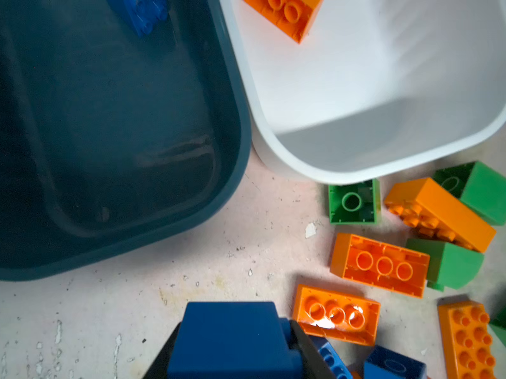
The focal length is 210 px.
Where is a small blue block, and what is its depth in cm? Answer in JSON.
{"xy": [386, 365], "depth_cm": 15.8}
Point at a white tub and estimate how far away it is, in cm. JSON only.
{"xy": [398, 84], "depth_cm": 18.0}
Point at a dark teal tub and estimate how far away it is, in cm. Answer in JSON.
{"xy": [95, 123], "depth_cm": 16.6}
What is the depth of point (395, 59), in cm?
17.9
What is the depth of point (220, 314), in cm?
8.2
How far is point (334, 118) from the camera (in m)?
0.179
